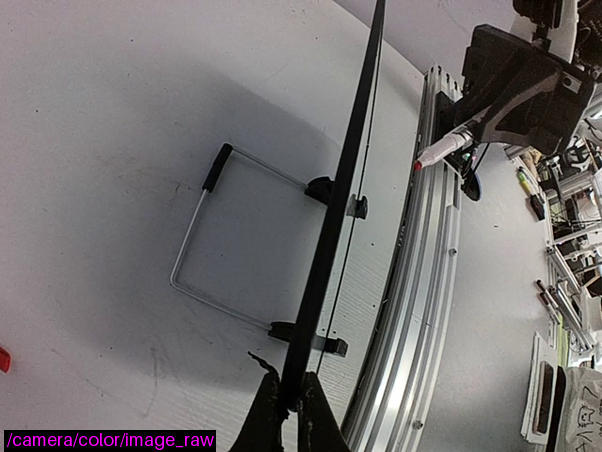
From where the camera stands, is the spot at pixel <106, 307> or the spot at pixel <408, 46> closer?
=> the spot at pixel <106, 307>
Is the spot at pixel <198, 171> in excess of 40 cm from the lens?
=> no
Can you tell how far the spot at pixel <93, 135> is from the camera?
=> 26 cm
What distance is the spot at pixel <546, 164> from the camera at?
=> 133 cm
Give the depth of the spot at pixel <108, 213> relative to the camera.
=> 24 cm
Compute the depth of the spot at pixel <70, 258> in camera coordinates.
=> 22 cm
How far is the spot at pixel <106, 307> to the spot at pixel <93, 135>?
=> 16 cm
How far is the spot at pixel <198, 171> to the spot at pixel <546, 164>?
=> 180 cm
